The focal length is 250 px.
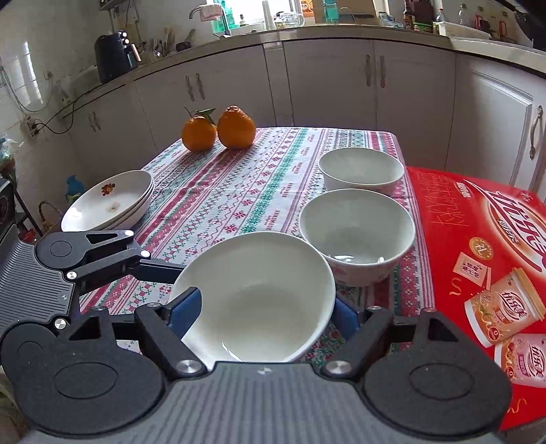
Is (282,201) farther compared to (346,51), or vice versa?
(346,51)

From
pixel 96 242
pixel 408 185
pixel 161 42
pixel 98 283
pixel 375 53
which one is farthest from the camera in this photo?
pixel 161 42

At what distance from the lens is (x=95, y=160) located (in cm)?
154.1

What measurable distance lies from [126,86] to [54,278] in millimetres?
1453

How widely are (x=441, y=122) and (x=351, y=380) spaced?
1232mm

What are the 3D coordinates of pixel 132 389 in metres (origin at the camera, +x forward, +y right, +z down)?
(0.042, -0.028, 0.033)

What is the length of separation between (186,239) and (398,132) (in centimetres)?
106.2

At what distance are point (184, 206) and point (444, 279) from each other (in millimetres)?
367

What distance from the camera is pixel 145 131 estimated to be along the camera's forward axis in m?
1.30

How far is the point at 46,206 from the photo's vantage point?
4.125 ft

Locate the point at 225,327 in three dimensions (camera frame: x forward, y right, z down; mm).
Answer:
(163, -26, 63)

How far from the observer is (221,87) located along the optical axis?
1043mm

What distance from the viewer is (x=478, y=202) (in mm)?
293

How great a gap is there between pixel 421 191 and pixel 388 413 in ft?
1.26

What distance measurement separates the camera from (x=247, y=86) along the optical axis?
40.04 inches

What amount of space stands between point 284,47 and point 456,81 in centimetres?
75.8

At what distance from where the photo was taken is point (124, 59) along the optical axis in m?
1.05

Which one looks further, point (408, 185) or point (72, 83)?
point (72, 83)

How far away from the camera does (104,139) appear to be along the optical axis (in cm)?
138.9

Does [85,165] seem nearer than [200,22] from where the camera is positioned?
No

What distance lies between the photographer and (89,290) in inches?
5.58

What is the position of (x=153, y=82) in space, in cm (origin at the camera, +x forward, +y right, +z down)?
(107.2, -58.5, -79.7)

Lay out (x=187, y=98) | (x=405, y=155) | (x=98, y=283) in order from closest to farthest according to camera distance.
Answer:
(x=98, y=283)
(x=405, y=155)
(x=187, y=98)
